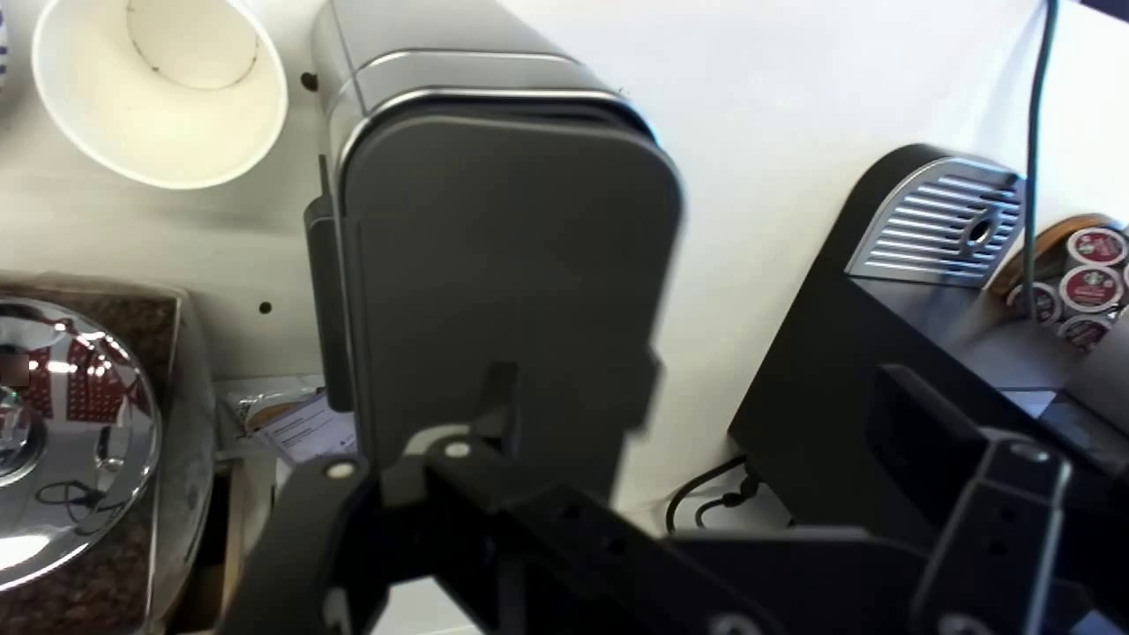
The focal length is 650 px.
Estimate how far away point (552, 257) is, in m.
0.252
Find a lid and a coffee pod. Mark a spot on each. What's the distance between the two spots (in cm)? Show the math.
Lid: at (80, 426), depth ≈ 29.7 cm
Coffee pod: at (1087, 285), depth ≈ 62.9 cm
Difference in the image plane ≈ 73.2 cm
Depth difference = 62.9 − 29.7 = 33.2 cm
Straight-line distance = √(difference in the image plane² + depth difference²) = √(73.2² + 33.2²) = 80.4 cm
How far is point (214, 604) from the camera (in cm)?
43.4
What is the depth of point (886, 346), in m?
0.550
